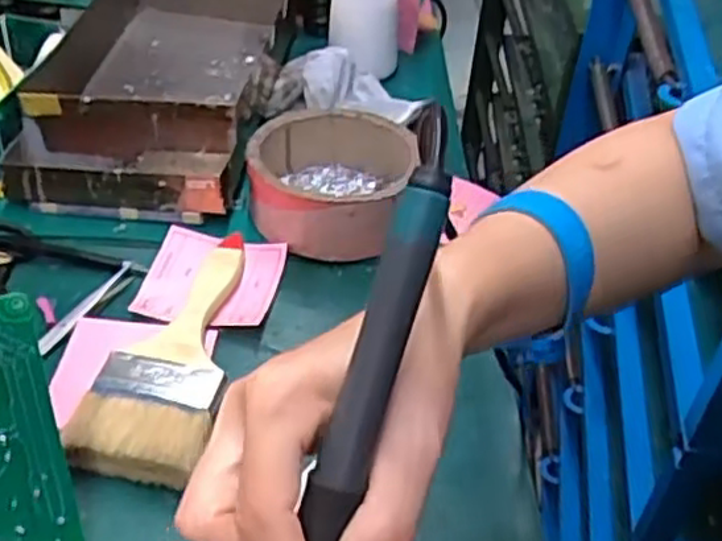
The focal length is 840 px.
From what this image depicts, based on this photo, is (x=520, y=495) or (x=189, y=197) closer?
(x=520, y=495)

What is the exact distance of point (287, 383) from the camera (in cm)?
23.4

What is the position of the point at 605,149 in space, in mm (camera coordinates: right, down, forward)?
(107, -53, 374)

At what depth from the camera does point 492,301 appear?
296mm

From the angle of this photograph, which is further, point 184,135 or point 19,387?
point 184,135

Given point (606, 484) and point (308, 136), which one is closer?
point (308, 136)

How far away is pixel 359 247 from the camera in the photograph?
572mm

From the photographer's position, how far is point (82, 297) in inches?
20.87

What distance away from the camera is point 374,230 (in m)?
0.566

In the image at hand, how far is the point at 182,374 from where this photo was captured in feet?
1.535

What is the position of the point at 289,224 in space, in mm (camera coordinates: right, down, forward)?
(-48, -31, 570)

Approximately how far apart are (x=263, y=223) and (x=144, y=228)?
8.5 centimetres

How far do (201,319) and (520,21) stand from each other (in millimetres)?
1207

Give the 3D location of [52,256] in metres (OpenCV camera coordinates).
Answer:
(-0.204, -0.009, 0.551)

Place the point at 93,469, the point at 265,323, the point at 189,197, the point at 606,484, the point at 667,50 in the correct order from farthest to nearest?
the point at 606,484, the point at 667,50, the point at 189,197, the point at 265,323, the point at 93,469

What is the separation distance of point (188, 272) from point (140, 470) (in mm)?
162

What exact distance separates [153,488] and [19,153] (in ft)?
1.019

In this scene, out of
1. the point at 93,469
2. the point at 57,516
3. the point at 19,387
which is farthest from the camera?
the point at 93,469

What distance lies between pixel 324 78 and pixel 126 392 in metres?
0.348

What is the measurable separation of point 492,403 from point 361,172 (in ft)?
0.799

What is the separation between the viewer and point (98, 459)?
1.392 feet

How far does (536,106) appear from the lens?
1.346m

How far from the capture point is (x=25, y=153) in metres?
0.619
